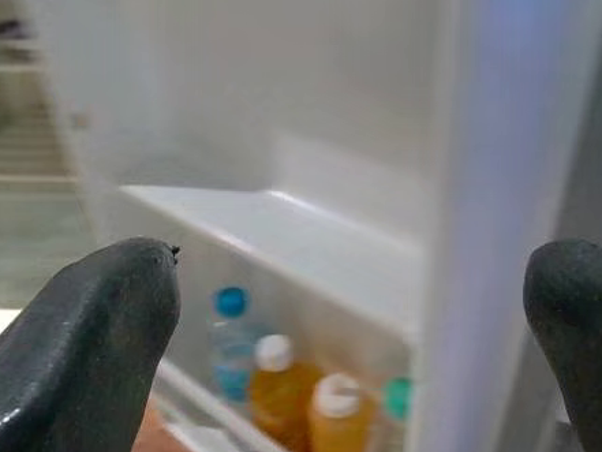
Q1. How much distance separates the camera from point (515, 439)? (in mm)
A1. 380 mm

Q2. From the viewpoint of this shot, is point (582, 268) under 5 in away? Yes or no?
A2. yes

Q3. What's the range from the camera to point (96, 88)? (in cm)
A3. 45 cm

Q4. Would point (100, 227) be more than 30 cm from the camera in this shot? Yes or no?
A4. yes

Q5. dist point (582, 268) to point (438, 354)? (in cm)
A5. 22 cm

